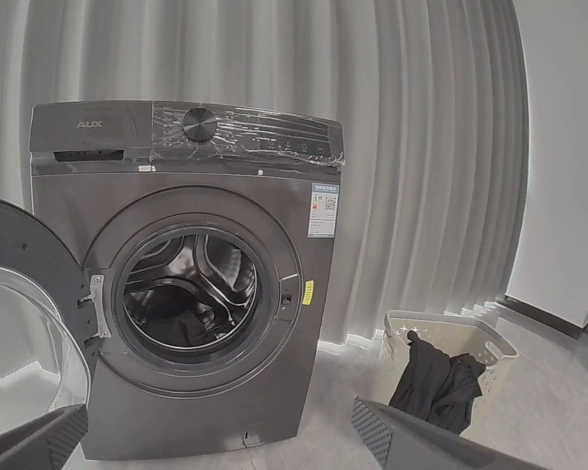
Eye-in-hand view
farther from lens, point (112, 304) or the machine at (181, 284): the machine at (181, 284)
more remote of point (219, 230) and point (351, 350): point (351, 350)
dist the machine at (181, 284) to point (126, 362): 12 in
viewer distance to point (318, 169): 22 in
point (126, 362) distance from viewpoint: 18 in
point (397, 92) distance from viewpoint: 48 in
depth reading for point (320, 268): 24 in
